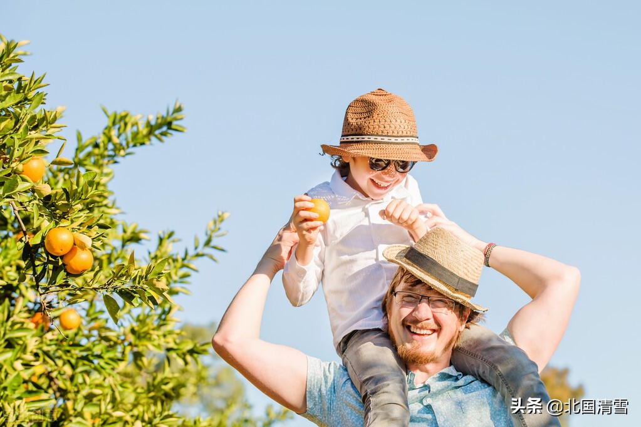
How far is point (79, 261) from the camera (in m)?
3.184
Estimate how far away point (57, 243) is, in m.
3.086
